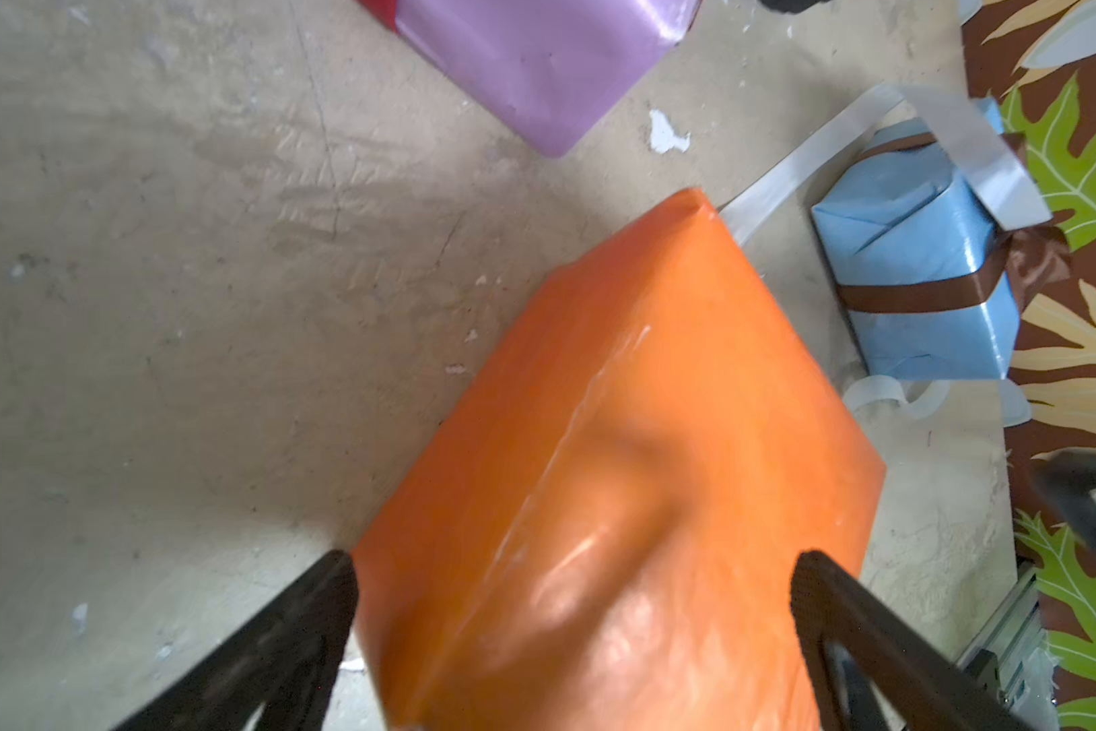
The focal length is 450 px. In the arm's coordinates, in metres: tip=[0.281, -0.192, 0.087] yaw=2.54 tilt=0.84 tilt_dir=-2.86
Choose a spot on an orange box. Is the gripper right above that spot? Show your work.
Orange box: at (648, 454)
Spot straight below the gripper: (581, 579)
Offset right in the picture: about 0.018 m
Offset up in the picture: about 0.022 m
Picture right, in the arm's axes = (cos(yaw), sin(yaw)) = (cos(2.54), sin(2.54)) = (-0.824, 0.566)
Picture up, in the arm's axes = (-sin(yaw), cos(yaw)) = (-0.566, -0.824)
Move = offset right * picture right + offset up * picture up = 0.018 * (-0.824, 0.566) + 0.022 * (-0.566, -0.824) = (-0.027, -0.008) m
Target = tip + move = (0.281, -0.192) + (-0.027, -0.008) = (0.254, -0.200) m
Length of the move = sqrt((-0.027)^2 + (-0.008)^2) = 0.028 m
Lined up (within 0.02 m)? 0.028 >= 0.02, so no
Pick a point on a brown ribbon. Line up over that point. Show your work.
Brown ribbon: at (1030, 255)
Spot straight below the gripper: (581, 579)
Offset right in the picture: about 0.352 m
Offset up in the picture: about 0.119 m
Picture right, in the arm's axes = (cos(yaw), sin(yaw)) = (cos(2.54), sin(2.54)) = (-0.824, 0.566)
Picture up, in the arm's axes = (-sin(yaw), cos(yaw)) = (-0.566, -0.824)
Move = offset right * picture right + offset up * picture up = 0.352 * (-0.824, 0.566) + 0.119 * (-0.566, -0.824) = (-0.357, 0.101) m
Target = tip + move = (0.281, -0.192) + (-0.357, 0.101) = (-0.076, -0.091) m
Length of the move = sqrt((-0.357)^2 + 0.101^2) = 0.371 m
Already lined up (within 0.02 m)? 0.371 >= 0.02, so no
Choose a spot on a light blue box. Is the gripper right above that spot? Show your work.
Light blue box: at (904, 224)
Spot straight below the gripper: (581, 579)
Offset right in the picture: about 0.245 m
Offset up in the picture: about 0.127 m
Picture right, in the arm's axes = (cos(yaw), sin(yaw)) = (cos(2.54), sin(2.54)) = (-0.824, 0.566)
Picture up, in the arm's axes = (-sin(yaw), cos(yaw)) = (-0.566, -0.824)
Move = offset right * picture right + offset up * picture up = 0.245 * (-0.824, 0.566) + 0.127 * (-0.566, -0.824) = (-0.274, 0.034) m
Target = tip + move = (0.281, -0.192) + (-0.274, 0.034) = (0.007, -0.158) m
Length of the move = sqrt((-0.274)^2 + 0.034^2) = 0.276 m
Lined up (within 0.02 m)? 0.276 >= 0.02, so no
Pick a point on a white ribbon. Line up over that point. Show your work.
White ribbon: at (998, 179)
Spot straight below the gripper: (581, 579)
Offset right in the picture: about 0.260 m
Offset up in the picture: about 0.142 m
Picture right, in the arm's axes = (cos(yaw), sin(yaw)) = (cos(2.54), sin(2.54)) = (-0.824, 0.566)
Picture up, in the arm's axes = (-sin(yaw), cos(yaw)) = (-0.566, -0.824)
Move = offset right * picture right + offset up * picture up = 0.260 * (-0.824, 0.566) + 0.142 * (-0.566, -0.824) = (-0.295, 0.030) m
Target = tip + move = (0.281, -0.192) + (-0.295, 0.030) = (-0.014, -0.162) m
Length of the move = sqrt((-0.295)^2 + 0.030^2) = 0.297 m
Already lined up (within 0.02 m)? 0.297 >= 0.02, so no
